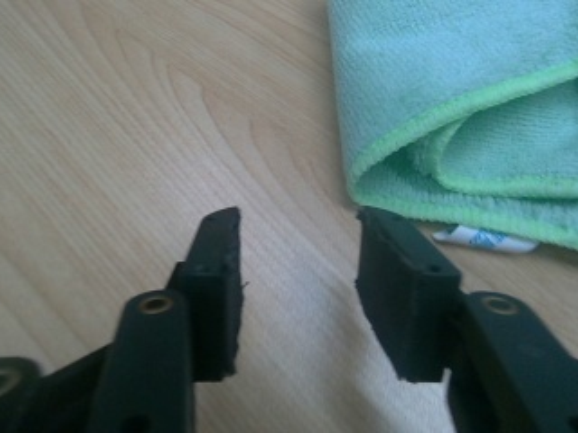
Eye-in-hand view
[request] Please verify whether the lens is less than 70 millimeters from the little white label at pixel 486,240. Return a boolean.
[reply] false
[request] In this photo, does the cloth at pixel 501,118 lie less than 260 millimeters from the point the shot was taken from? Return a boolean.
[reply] true
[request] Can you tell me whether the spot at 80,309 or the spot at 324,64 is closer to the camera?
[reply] spot at 80,309
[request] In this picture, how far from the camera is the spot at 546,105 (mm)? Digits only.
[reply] 149
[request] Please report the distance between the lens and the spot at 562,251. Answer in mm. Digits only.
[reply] 139
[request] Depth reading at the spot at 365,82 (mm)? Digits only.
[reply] 136
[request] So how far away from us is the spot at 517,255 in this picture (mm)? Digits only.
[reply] 139
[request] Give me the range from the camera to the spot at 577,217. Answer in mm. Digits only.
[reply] 133
